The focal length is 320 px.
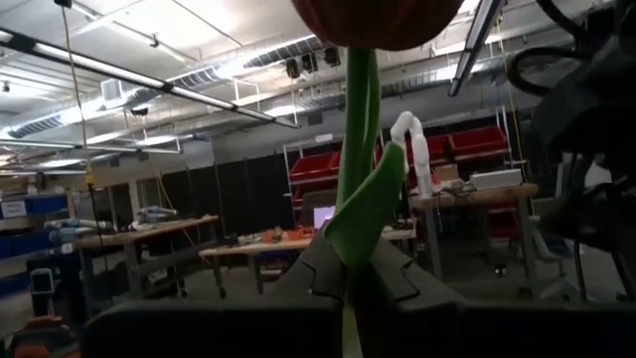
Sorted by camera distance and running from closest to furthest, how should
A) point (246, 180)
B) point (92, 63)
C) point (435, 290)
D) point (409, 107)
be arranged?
point (435, 290) < point (92, 63) < point (246, 180) < point (409, 107)

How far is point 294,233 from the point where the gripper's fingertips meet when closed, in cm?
263.6

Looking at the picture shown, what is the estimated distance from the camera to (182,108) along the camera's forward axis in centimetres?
473.7

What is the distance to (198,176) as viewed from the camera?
4.433m

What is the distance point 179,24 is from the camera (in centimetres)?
331.5

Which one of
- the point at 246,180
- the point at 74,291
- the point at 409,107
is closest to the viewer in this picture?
the point at 74,291

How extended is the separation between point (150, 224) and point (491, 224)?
341.6 centimetres

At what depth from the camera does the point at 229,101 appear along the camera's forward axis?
421.9 centimetres

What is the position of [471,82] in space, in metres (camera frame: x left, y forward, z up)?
(-2.062, 4.352, 1.358)

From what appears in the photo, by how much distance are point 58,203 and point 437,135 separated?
549.1 cm

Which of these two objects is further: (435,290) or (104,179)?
(104,179)

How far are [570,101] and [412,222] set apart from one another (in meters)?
2.397

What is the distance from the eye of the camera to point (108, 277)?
3.121m

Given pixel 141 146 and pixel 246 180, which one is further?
pixel 141 146

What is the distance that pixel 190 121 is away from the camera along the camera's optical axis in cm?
491.6

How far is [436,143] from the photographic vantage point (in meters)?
3.564

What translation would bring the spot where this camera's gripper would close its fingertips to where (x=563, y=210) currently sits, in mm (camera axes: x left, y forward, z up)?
(-180, 139, -3)

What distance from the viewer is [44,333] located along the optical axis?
6.292ft

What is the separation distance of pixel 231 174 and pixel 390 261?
4.340 meters

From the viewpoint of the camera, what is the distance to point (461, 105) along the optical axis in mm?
4368

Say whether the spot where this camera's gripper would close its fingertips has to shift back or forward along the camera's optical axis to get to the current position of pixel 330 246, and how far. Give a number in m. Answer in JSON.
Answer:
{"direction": "back", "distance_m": 0.027}

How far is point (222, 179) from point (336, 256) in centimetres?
440.0

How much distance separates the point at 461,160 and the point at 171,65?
3600 mm

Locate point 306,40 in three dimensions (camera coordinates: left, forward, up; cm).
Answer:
(15.2, 360.4, 159.0)

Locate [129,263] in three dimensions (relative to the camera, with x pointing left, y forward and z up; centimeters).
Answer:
(166.2, 278.6, -70.8)

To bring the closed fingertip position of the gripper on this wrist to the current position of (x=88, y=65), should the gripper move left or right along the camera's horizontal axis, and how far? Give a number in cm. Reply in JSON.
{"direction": "left", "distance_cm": 170.9}
